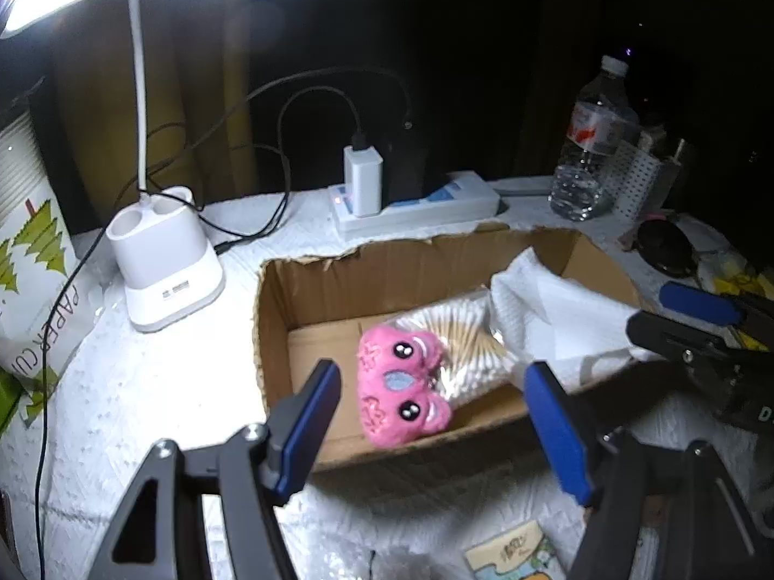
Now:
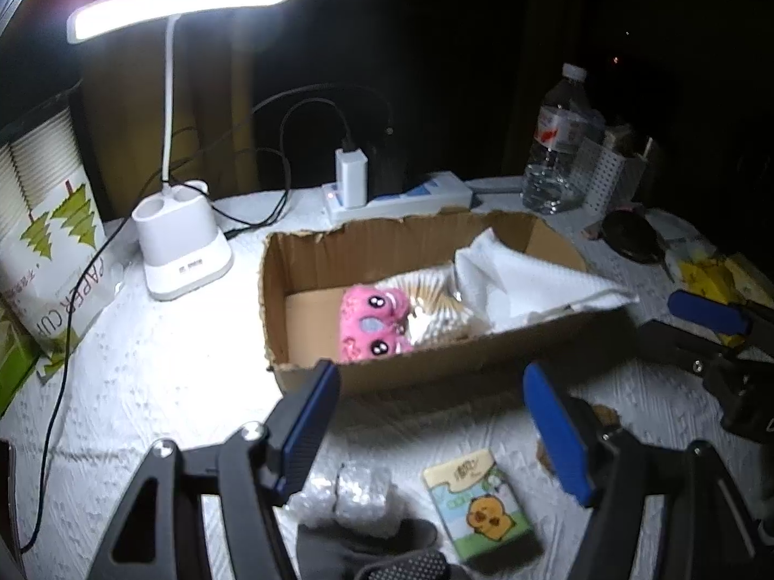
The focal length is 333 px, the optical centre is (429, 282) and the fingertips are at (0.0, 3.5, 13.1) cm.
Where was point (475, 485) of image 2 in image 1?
[523, 563]
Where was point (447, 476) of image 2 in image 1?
[493, 557]
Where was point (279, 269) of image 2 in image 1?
[279, 303]
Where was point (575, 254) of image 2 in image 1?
[627, 283]
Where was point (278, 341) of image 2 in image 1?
[280, 391]
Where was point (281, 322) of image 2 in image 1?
[283, 370]
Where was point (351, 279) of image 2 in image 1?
[367, 310]
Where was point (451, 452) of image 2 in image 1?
[492, 521]
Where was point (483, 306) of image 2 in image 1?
[522, 340]
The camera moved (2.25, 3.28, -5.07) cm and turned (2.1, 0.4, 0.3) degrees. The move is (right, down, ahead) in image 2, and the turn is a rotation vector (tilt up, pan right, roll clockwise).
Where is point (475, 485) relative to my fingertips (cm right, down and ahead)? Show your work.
Same point in image 1: (523, 563)
Lens distortion: too large to triangulate
Estimated depth ≈ 16.9 cm
Right of the camera ≈ 2.7 cm
Down from the camera ≈ 12.0 cm
Offset = (right, down, depth) − fingertips = (2.7, 12.0, 16.9) − (0.0, 3.5, 13.1) = (2.7, 8.5, 3.8) cm
Is that point where the fingertips would close? no
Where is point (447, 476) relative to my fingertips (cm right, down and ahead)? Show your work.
Same point in image 1: (493, 557)
Lens distortion: too large to triangulate
Estimated depth ≈ 17.2 cm
Right of the camera ≈ 1.1 cm
Down from the camera ≈ 11.4 cm
Offset = (right, down, depth) − fingertips = (1.1, 11.4, 17.2) − (0.0, 3.5, 13.1) = (1.1, 7.9, 4.1) cm
Is that point where the fingertips would close? no
